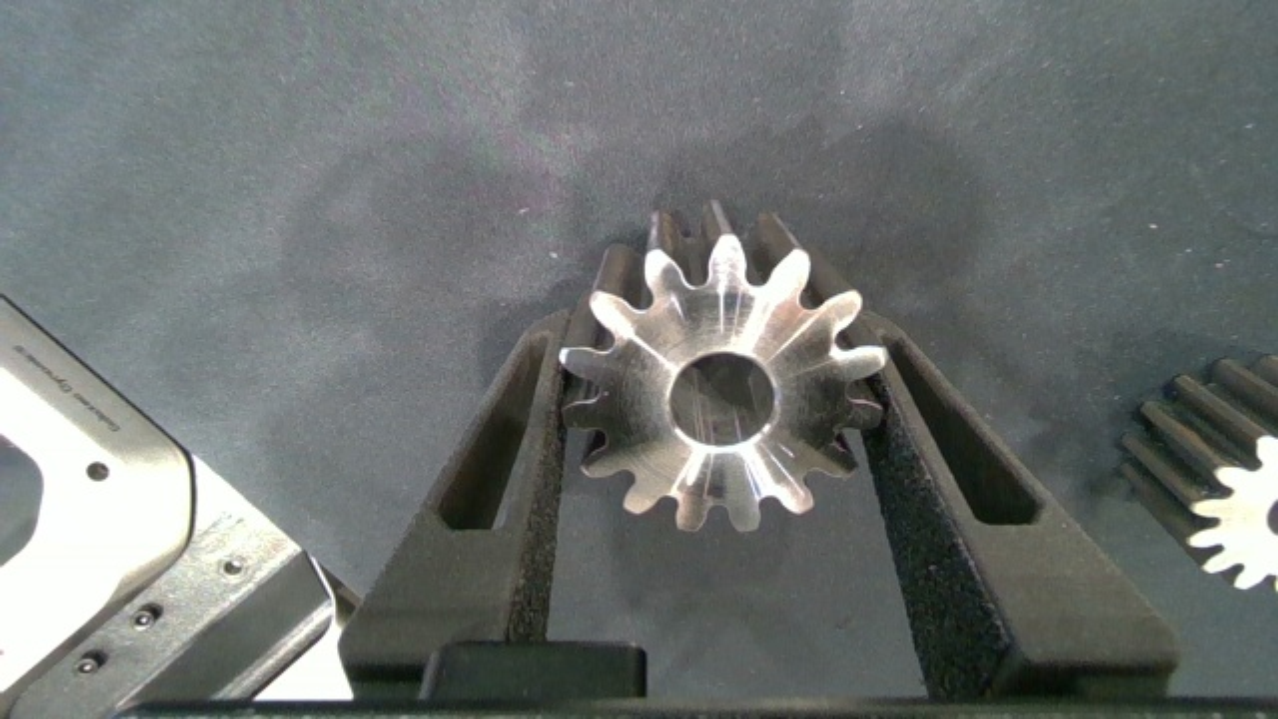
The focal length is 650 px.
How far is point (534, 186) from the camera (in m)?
0.134
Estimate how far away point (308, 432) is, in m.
0.167
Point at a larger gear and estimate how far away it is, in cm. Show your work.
Pixel: (725, 338)
Edge pixels: (596, 316), (846, 450)
Size in pixels = sqrt((846 - 596)^2 + (450 - 316)^2) = 284 px
True size: about 4.4 cm
Depth = focal length * true size / size in pixels = 650 * 4.4 / 284 = 10.1 cm
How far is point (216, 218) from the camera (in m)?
0.144
